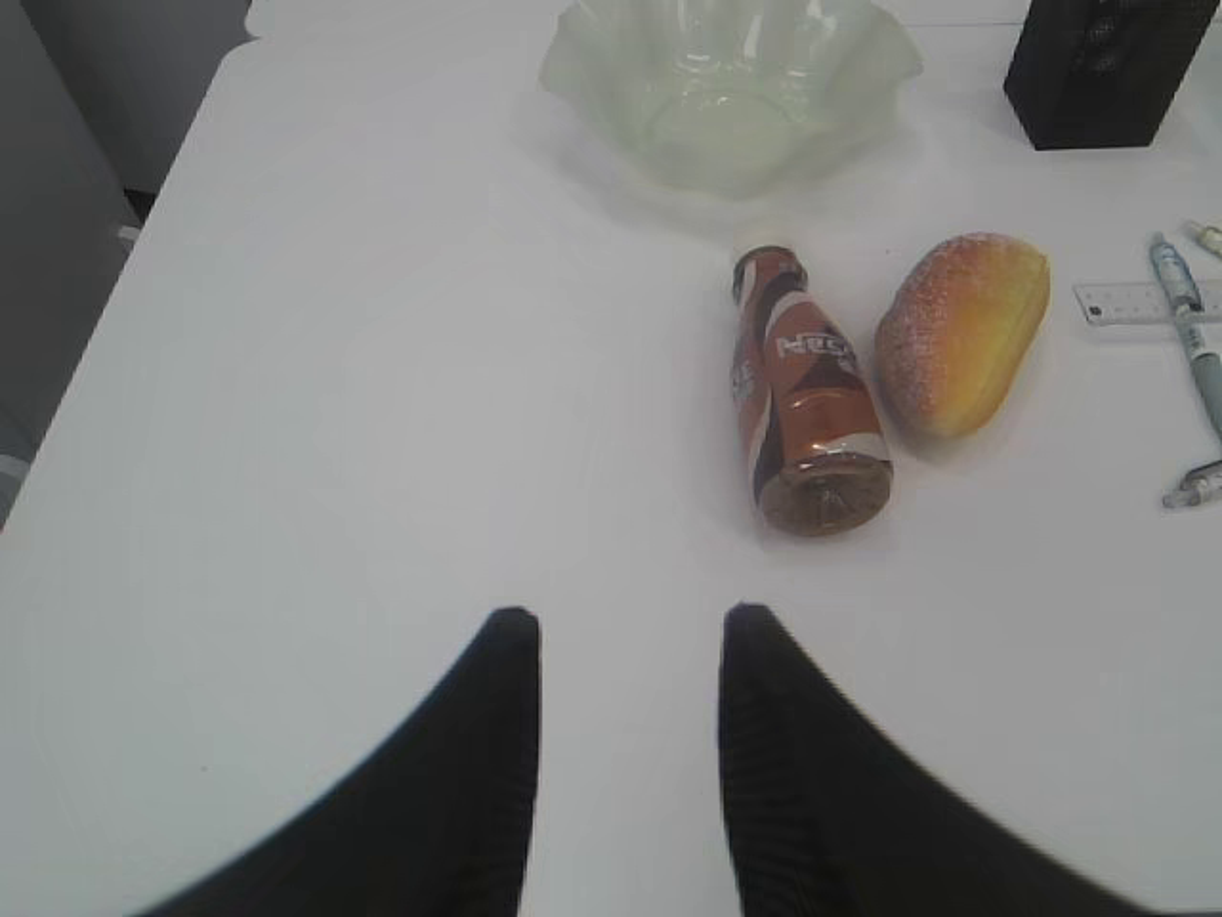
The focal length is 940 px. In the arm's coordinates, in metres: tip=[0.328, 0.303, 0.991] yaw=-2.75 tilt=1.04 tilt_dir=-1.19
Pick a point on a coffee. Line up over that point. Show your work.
Coffee: pixel (804, 394)
Going straight down, the gripper lands: below the image
Offset right in the image ~ 0.077 m
Offset up in the image ~ 0.206 m
Image right, in the arm's axes = (cos(yaw), sin(yaw)) = (cos(-2.75), sin(-2.75)) = (-0.924, -0.382)
Image up, in the arm's axes = (-sin(yaw), cos(yaw)) = (0.382, -0.924)
Move = offset right * image right + offset up * image up = 0.077 * (-0.924, -0.382) + 0.206 * (0.382, -0.924) = (0.008, -0.220) m
Goal = tip + move = (0.328, 0.303) + (0.008, -0.220) = (0.336, 0.083) m
Distance to move = sqrt(0.008**2 + (-0.220)**2) = 0.220 m
Already lined up (within 0.02 m)? 0.220 >= 0.02, so no
